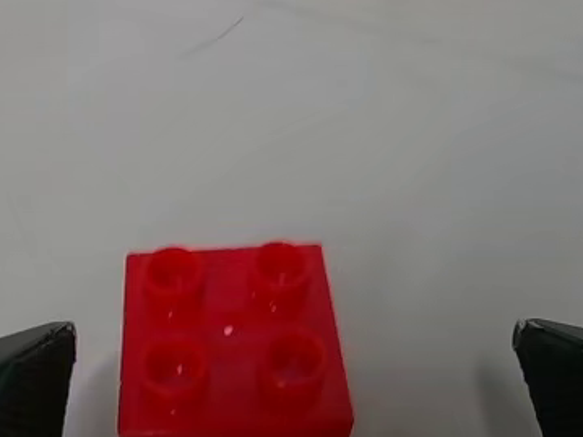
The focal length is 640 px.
range to the red cube located at column 234, row 377:
8.2 centimeters
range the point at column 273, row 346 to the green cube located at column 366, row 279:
Green cube not found
